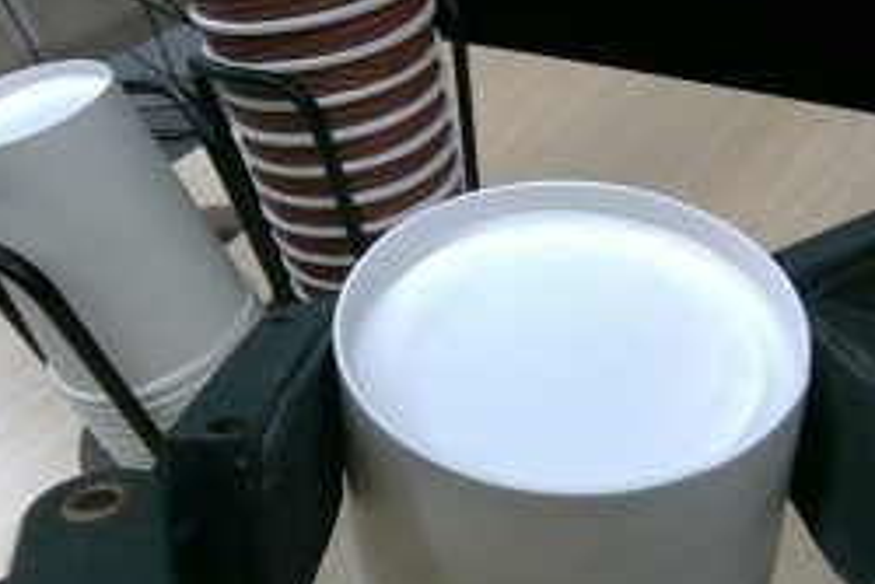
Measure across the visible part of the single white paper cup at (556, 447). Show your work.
Real size ≈ 4.8 cm
Endpoints: (348, 447), (792, 447)
Size in the image = 792 - 348 = 444 px
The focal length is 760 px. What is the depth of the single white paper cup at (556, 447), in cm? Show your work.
Distance from the camera = focal length × real size / size in the image = 760 × 4.8 / 444 = 8.2 cm
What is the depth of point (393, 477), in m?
0.08
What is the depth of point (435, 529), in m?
0.08
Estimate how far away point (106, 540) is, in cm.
6.2
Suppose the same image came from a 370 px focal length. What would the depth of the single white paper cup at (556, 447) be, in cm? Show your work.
Distance from the camera = focal length × real size / size in the image = 370 × 4.8 / 444 = 4.0 cm
